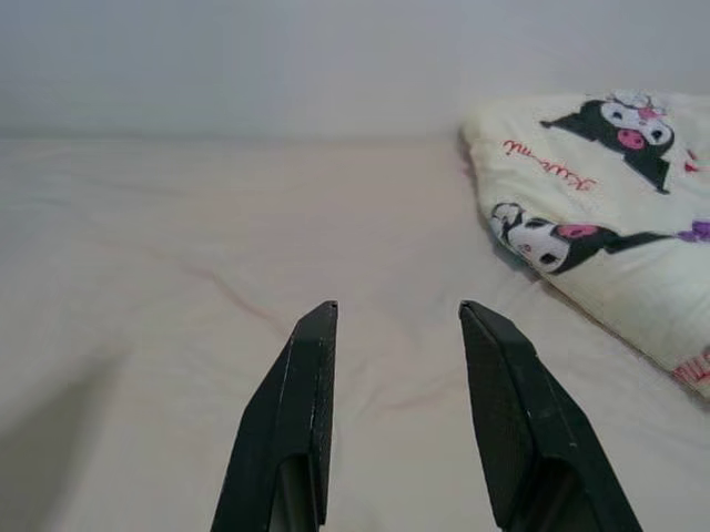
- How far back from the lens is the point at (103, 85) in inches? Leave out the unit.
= 34.5
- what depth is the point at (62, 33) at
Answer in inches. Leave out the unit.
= 32.3
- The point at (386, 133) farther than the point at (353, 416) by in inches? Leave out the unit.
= 19.0
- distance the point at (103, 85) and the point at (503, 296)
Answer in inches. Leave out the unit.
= 33.0
